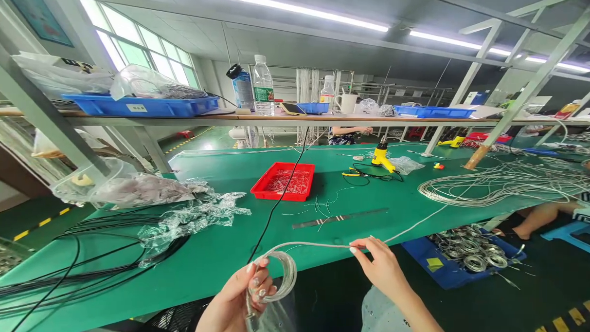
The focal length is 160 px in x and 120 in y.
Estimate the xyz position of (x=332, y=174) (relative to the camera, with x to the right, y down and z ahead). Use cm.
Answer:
(23.3, 6.6, 92.9)

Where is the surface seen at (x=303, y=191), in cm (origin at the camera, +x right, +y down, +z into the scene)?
(4.7, 16.4, 75.9)

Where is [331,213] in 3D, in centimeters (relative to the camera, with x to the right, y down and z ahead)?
(14.6, 25.0, 61.1)

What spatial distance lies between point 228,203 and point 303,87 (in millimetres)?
2333

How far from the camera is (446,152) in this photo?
59.76 inches

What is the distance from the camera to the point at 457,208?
0.583m

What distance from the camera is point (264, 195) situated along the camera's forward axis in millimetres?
703

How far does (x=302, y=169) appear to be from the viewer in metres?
0.986

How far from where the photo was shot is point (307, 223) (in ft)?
1.868

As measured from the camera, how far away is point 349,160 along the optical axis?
1.146 meters

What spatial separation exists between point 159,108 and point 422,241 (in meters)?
1.599

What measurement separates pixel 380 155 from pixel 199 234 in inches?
42.83

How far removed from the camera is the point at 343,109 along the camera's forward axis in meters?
0.811

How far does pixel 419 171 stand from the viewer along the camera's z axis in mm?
961

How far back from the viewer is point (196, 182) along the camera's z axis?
33.87 inches

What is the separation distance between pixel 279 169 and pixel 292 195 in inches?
13.88

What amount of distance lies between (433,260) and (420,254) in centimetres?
10.0

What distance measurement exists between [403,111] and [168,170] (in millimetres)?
1423
